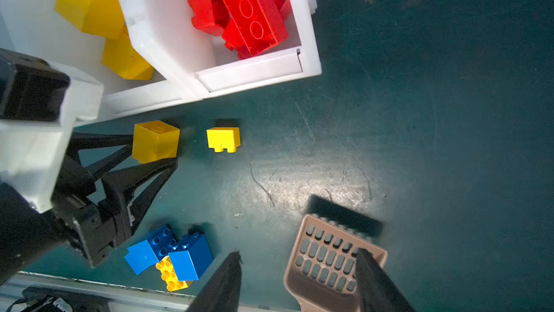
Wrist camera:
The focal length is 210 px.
Would at least one of these be false in the camera view: 'the yellow brick at column 87, row 4 is left of the gripper', 'the gripper is right of the yellow brick at column 87, row 4'? Answer in JSON.
Answer: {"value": "no"}
Would turning the camera right reduce the error in centring the yellow lego at column 156, row 136? Answer in JSON.
Answer: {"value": "no"}
Which word, left or right, makes 'the yellow lego at column 156, row 136 is not to the ___ of the gripper' true from the camera's view? Answer in JSON.
Answer: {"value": "right"}
If horizontal pixel positions are counted from the image's left edge, is the yellow brick at column 87, row 4's value smaller or larger than the gripper's? Answer in JSON.
Answer: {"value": "smaller"}
